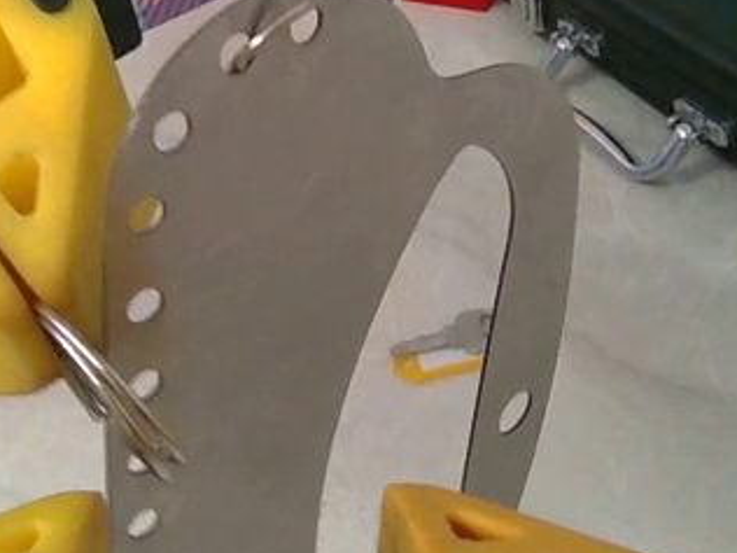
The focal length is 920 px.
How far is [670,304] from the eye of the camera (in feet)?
1.442

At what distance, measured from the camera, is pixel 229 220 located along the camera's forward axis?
10.6cm

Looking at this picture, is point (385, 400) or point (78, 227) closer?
point (78, 227)

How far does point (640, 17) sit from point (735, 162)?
0.280ft

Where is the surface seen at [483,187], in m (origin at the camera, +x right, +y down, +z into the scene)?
(0.061, -0.049, 0.507)

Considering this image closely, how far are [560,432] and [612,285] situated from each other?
8.2cm

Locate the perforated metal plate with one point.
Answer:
(285,218)

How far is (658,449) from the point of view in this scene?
39.6cm

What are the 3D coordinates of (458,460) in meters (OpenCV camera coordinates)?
(0.037, 0.077, 0.407)

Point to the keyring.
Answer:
(117, 404)

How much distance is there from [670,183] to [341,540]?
24.5 centimetres

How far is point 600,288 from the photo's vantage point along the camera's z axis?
45.2 centimetres

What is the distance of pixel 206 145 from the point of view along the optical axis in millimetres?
105

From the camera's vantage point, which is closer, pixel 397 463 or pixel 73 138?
pixel 73 138

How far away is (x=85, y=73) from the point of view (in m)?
0.094

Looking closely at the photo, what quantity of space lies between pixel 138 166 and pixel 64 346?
2.2 centimetres

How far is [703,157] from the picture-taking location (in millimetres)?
493

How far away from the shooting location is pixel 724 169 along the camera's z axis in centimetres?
48.6
